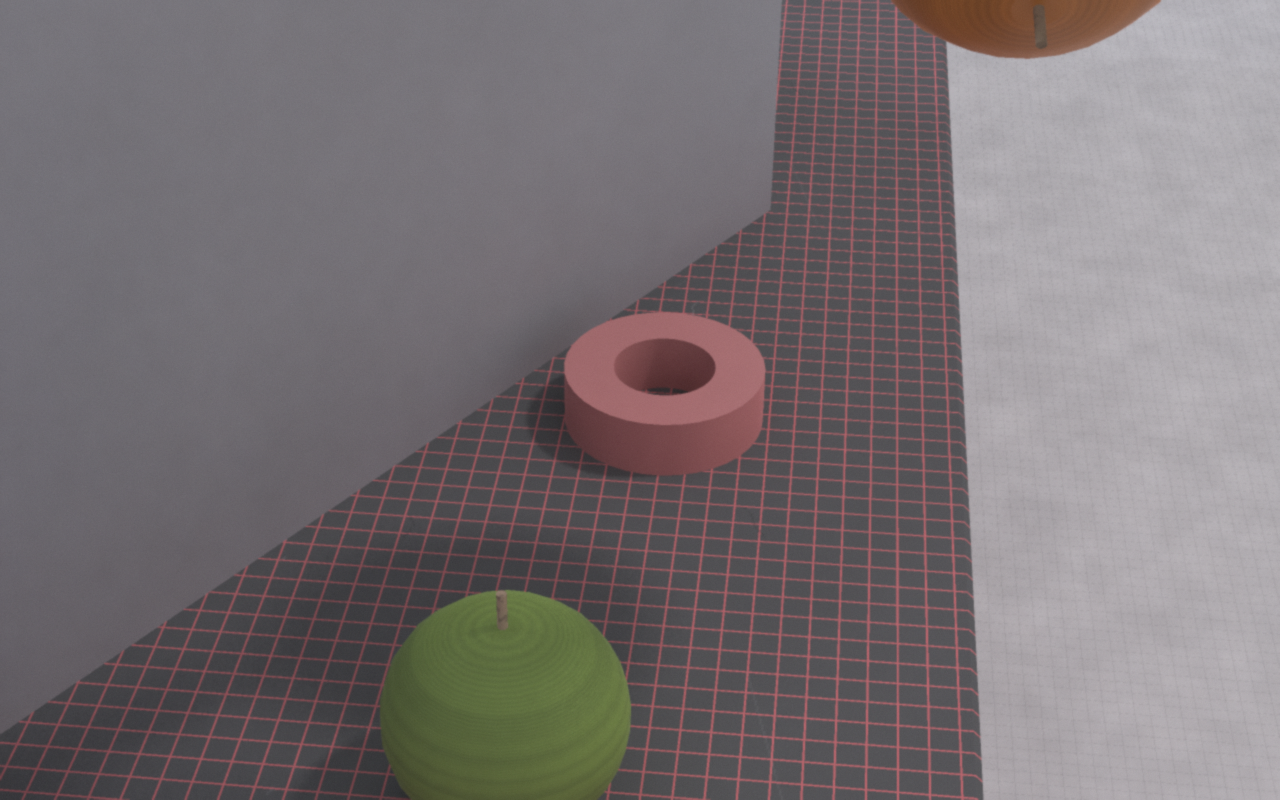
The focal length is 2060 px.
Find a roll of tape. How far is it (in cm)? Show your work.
Pixel: (660, 421)
Edges: (565, 393), (763, 393)
Size in pixels = 763 − 565 = 198 px
Physical size ≈ 6.1 cm
Depth = focal length × physical size / size in pixels = 2060 × 6.1 / 198 = 63.5 cm
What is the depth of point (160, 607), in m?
0.568
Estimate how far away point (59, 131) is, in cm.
47.8
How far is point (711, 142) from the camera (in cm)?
71.4
